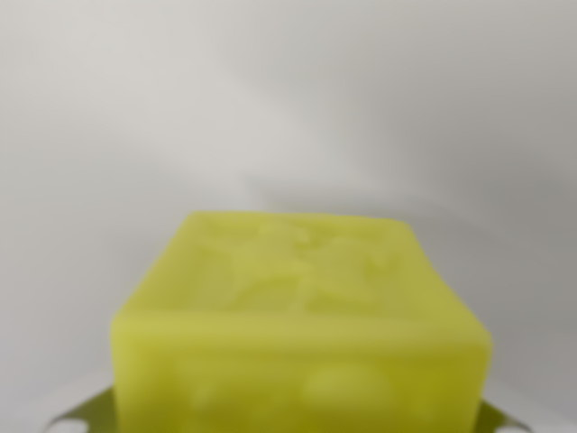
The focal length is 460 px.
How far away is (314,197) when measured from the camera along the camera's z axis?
151 millimetres

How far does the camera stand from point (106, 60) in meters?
0.140

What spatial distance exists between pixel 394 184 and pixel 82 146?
0.101 m

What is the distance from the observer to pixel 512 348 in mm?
166

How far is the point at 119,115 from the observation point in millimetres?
144

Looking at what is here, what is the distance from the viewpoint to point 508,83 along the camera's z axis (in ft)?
0.462

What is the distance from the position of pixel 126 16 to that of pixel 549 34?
126 mm

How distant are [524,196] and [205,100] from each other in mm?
107

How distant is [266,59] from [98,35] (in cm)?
5.1

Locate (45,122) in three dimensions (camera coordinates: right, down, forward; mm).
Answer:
(-79, -30, 145)

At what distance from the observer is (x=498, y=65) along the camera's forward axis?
0.139 m

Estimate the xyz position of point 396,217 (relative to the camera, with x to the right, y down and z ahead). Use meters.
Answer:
(0.033, 0.000, 0.152)

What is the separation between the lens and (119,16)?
0.136 meters

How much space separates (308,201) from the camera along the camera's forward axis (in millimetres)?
151

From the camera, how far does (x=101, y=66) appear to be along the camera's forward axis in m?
0.140

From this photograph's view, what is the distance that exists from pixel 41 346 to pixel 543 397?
18.6 cm

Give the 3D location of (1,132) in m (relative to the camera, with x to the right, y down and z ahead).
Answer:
(-0.093, -0.027, 0.146)

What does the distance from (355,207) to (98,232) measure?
0.087 metres
